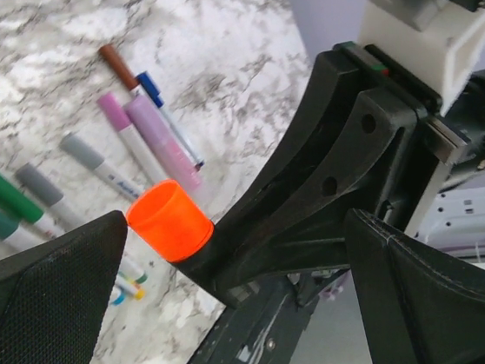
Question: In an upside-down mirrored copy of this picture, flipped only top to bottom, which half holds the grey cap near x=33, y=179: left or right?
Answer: Left.

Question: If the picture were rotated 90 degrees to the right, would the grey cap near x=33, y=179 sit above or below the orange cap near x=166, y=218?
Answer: Above.

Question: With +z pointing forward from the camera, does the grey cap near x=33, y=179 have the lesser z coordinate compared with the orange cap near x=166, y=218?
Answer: No.

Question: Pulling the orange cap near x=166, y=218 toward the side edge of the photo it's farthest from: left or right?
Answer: Right.

